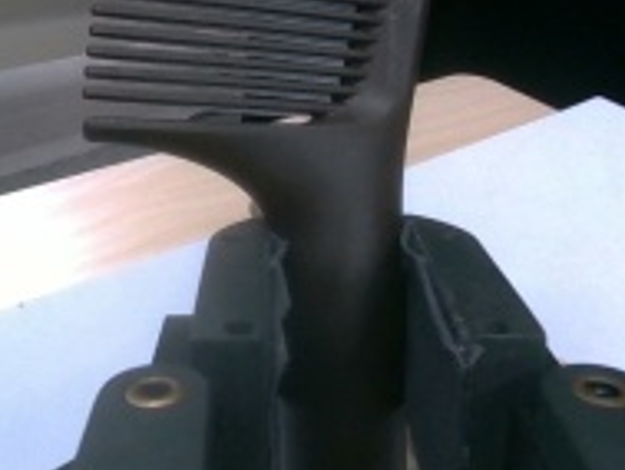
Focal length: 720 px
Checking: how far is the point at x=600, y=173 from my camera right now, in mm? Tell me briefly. Relative to the camera, the point at x=600, y=173 sits at a depth of 399 mm.
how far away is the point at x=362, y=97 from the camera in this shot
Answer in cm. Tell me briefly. The point at x=362, y=97 appears at a camera distance of 8.9 cm.
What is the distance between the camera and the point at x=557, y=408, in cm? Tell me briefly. From the viewpoint of this photo, the point at x=557, y=408 is 6.6 cm away.
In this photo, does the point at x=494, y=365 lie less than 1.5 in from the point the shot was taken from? nope
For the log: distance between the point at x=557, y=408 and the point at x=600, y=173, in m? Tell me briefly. The point at x=557, y=408 and the point at x=600, y=173 sit about 0.362 m from each other.
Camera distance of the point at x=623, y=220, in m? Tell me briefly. Relative to the camera, the point at x=623, y=220 sits at a depth of 0.363 m.
